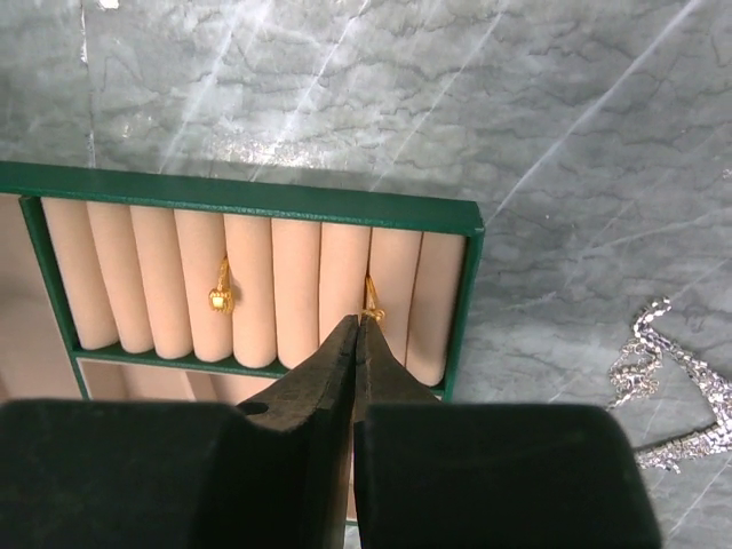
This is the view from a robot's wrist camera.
### distance from camera to the surface at (300,319)? A rough figure will do.
Approximately 16 cm.

### distance from camera to the surface at (65,317)? A rough figure will do.
Approximately 17 cm.

### distance from camera to the surface at (596,40)? A rough figure will do.
Approximately 13 cm.

### distance from camera to the surface at (628,235)? A rough figure will do.
Approximately 16 cm.

### distance from camera to the surface at (379,151)? A rough figure will do.
Approximately 15 cm.

### distance from camera to the surface at (277,76)? A rough figure will do.
Approximately 14 cm.

### Taking depth into account, what's the distance between the surface at (379,151) and the surface at (628,235)? A rough figure will do.
Approximately 9 cm.

### What's the range from the camera to the surface at (256,337)? A rough figure will do.
Approximately 17 cm.

